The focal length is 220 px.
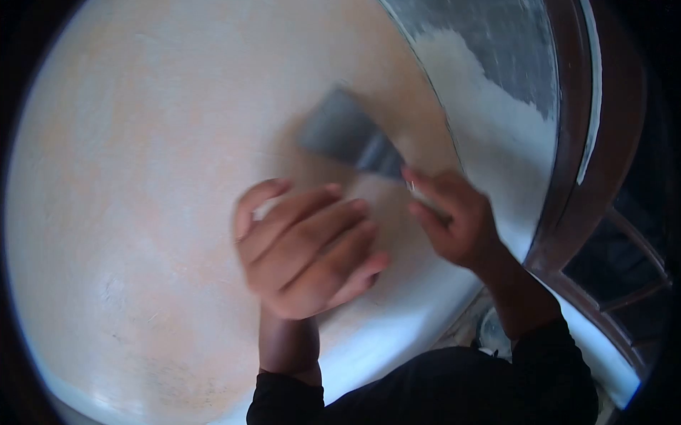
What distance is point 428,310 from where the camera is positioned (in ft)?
2.173

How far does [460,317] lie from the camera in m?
1.127

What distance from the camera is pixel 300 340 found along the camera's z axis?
25.6 cm

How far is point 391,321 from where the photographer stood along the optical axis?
529 mm

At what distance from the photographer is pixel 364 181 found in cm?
27.9

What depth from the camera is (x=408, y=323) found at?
0.614 m

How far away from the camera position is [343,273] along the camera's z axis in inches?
4.86

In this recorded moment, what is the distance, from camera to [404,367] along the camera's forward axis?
1.291ft

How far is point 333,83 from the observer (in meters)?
0.198
